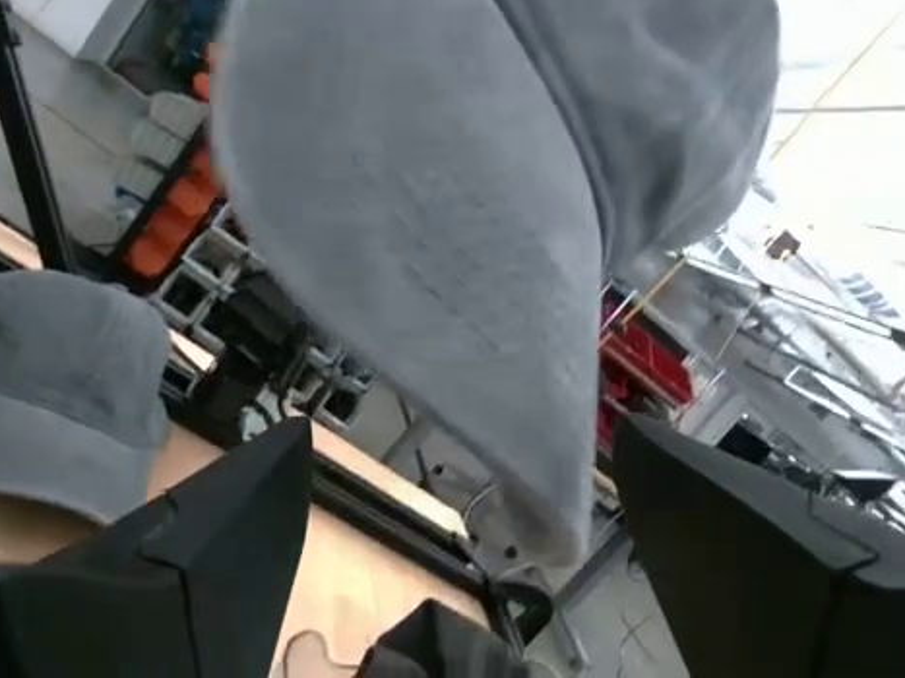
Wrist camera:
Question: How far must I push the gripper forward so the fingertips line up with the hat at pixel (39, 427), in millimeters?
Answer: roughly 255mm

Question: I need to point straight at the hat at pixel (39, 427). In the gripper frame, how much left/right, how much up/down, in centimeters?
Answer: 24.3cm to the left; 14.2cm down

